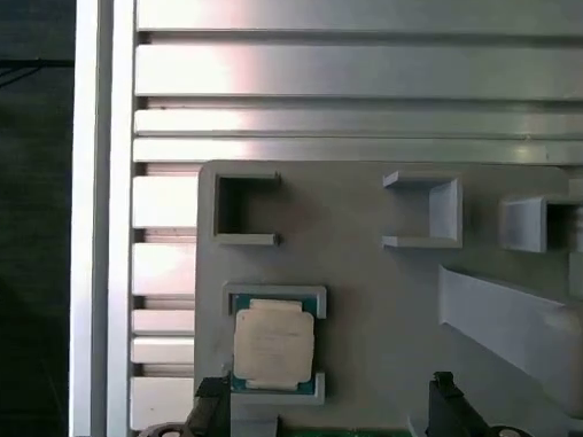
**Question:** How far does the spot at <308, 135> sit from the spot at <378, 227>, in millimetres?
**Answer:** 69mm.

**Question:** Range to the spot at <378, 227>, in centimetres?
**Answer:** 26.4cm.

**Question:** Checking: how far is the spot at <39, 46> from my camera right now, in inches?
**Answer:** 44.8in.

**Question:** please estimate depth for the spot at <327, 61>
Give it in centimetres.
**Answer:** 27.2cm.

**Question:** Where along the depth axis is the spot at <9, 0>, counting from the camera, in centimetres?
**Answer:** 114.3cm.

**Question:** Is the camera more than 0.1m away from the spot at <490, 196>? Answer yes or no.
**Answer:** Yes.

